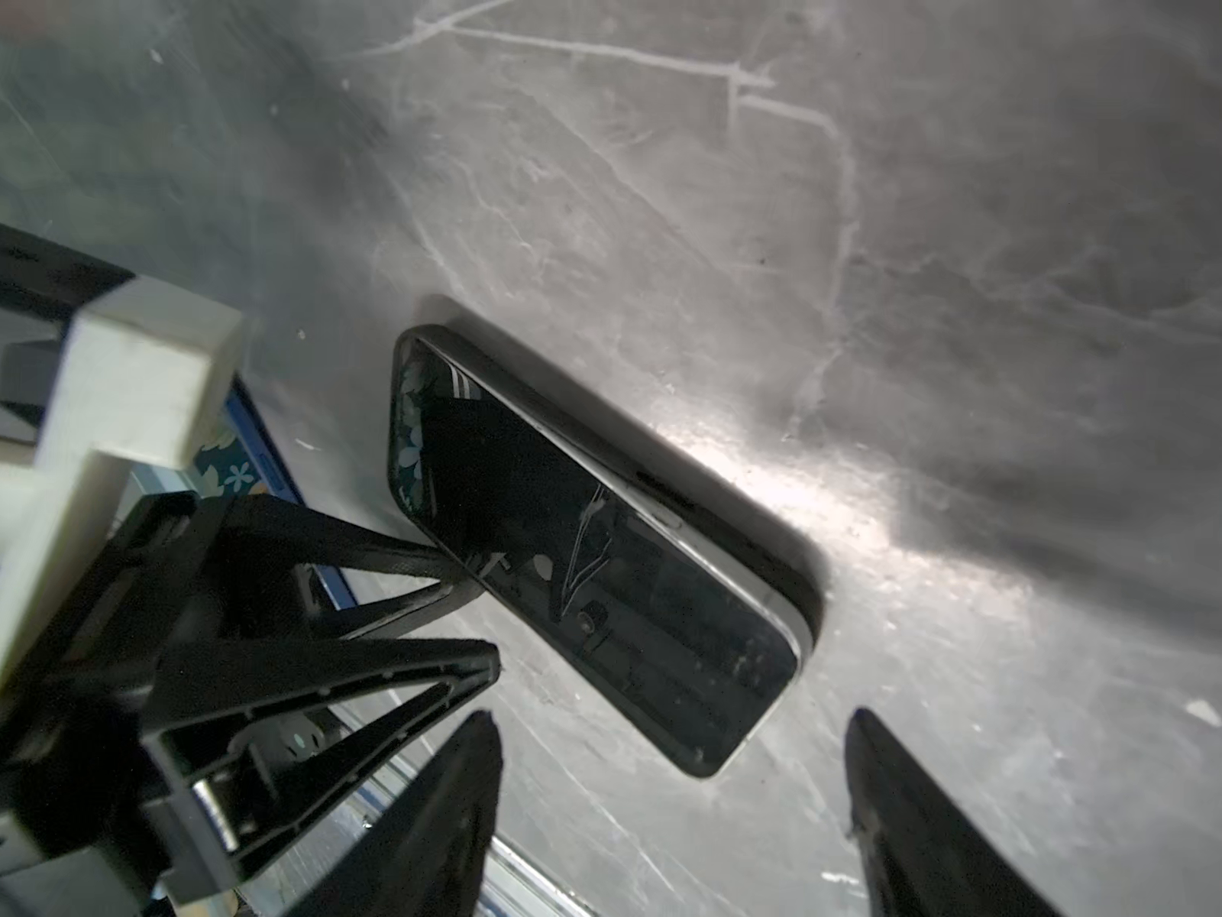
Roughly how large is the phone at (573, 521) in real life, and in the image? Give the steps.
True span: about 15.2 cm
Edges: (394, 356), (773, 705)
Span in the image = sqrt((773 - 394)^2 + (705 - 356)^2) = 515 px
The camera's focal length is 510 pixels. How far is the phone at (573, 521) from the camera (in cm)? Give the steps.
Distance = focal length * true span / span in the image = 510 * 15.2 / 515 = 15.1 cm
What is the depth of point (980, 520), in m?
0.108
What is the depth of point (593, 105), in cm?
11.8
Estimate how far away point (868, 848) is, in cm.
8.4
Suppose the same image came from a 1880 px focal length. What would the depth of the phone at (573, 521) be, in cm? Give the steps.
Distance = focal length * true span / span in the image = 1880 * 15.2 / 515 = 55.5 cm
